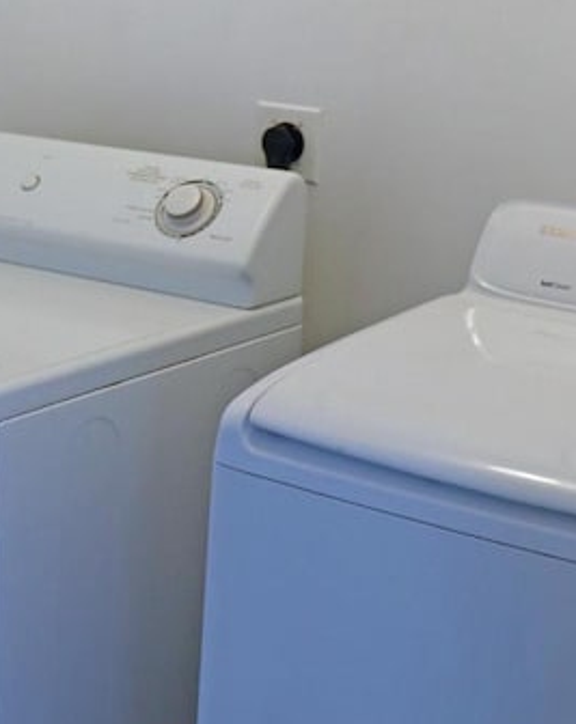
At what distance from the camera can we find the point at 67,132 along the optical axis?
2.60 metres

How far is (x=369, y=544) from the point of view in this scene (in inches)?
61.1

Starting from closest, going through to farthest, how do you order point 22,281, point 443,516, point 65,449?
point 443,516
point 65,449
point 22,281

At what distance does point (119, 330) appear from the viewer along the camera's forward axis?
6.57 feet

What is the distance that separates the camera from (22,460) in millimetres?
1780

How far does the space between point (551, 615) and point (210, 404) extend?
71 cm

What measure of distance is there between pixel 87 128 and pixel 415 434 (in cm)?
121

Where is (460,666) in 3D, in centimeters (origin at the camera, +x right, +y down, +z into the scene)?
(15, 27, 152)

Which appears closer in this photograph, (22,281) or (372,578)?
(372,578)

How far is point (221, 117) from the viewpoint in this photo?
244cm

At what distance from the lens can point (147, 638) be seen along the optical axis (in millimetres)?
2052

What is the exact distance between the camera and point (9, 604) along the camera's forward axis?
5.92 ft

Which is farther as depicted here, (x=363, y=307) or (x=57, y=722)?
(x=363, y=307)

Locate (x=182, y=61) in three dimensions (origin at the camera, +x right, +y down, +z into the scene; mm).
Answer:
(-157, -448, 2465)

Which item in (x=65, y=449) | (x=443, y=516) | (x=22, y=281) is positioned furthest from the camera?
(x=22, y=281)

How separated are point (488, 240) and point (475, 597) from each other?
700 millimetres

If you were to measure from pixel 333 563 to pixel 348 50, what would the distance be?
38.3 inches

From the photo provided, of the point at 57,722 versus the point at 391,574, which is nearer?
the point at 391,574

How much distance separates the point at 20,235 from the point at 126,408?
1.61ft

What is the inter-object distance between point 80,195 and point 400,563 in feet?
3.11

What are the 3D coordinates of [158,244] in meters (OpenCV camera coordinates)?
(-0.17, -0.16, 2.20)

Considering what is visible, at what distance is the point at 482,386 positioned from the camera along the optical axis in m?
1.69

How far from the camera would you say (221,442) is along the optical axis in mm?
1619
